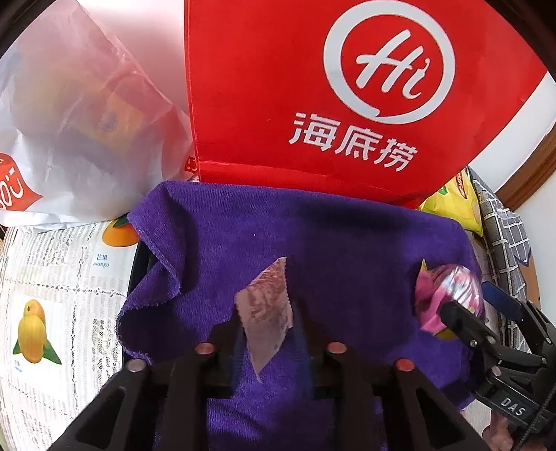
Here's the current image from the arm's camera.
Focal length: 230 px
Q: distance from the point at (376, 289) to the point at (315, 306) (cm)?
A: About 6.1 centimeters.
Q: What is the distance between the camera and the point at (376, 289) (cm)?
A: About 18.5 centimeters.
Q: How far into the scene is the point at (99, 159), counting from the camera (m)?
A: About 0.113 meters.
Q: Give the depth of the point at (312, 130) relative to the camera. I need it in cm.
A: About 13.9 centimeters.
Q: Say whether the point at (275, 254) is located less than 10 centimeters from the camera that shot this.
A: No.
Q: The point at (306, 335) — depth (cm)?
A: About 8.0 centimeters.
